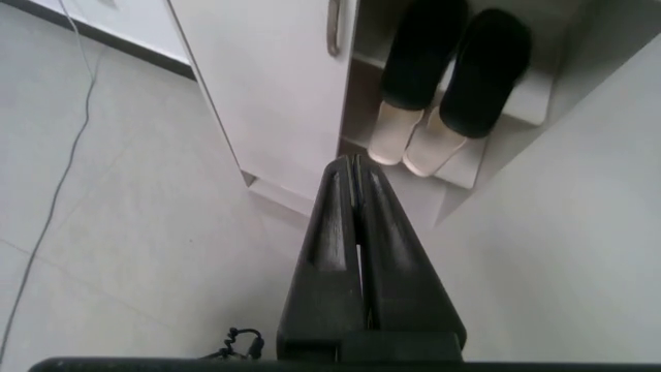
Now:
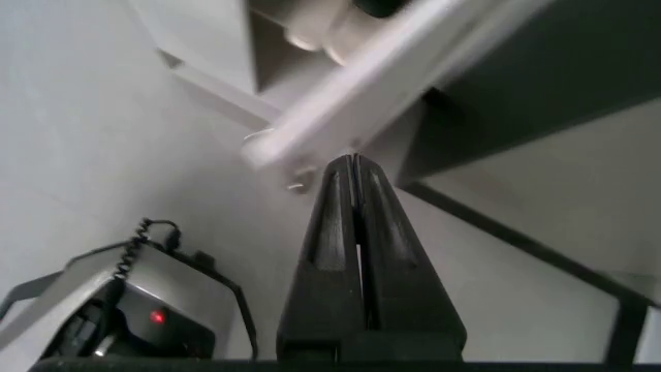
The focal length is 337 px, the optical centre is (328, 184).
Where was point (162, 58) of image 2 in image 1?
[242, 177]
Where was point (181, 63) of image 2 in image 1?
[257, 180]
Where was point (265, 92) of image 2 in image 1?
hidden
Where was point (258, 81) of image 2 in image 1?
hidden
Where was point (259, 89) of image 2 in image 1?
hidden
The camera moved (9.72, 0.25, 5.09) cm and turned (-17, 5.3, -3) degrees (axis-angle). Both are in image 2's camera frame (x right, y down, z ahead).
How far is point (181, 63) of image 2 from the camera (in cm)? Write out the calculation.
Same point in image 1: (257, 180)
Lens distortion: small
With the camera's turn undone = (257, 180) rotated by (17, -5.3, 3) degrees = (222, 70)
Disparity in x = 222 − 181 = 41 px
Pixels from centre = 222 − 328 = -106 px
Depth = (focal length × move right − pixels from centre × move ahead) ÷ disparity = (337 × 9.72 − (-106) × 5.09) ÷ 41 = (3275.64 − (-539.54)) ÷ 41 = 3815.18 ÷ 41 = 93.1 cm
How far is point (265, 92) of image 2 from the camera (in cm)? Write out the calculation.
Same point in image 1: hidden, so can't triangulate
Depth ≈ 80.1 cm
